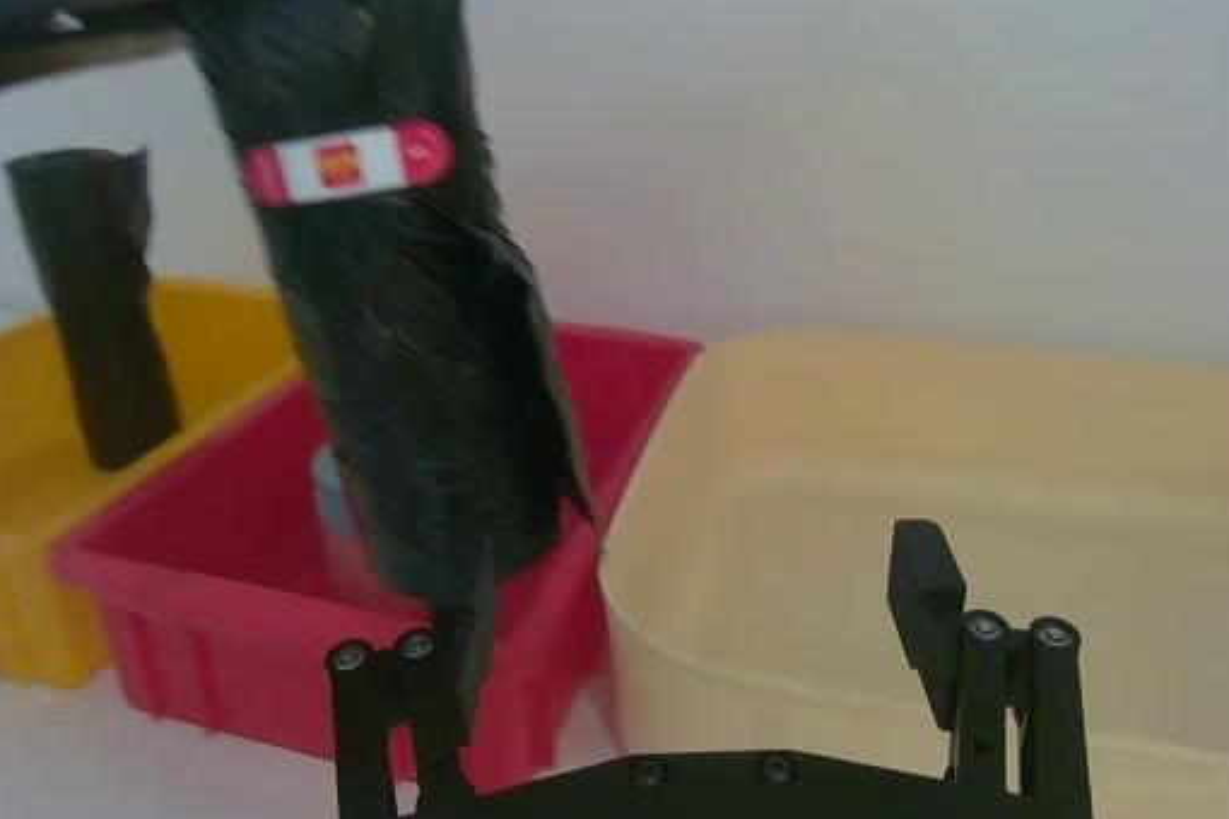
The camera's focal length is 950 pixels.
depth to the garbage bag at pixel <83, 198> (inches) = 15
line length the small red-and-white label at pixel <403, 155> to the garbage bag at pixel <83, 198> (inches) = 12
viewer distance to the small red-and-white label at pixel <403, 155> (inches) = 6
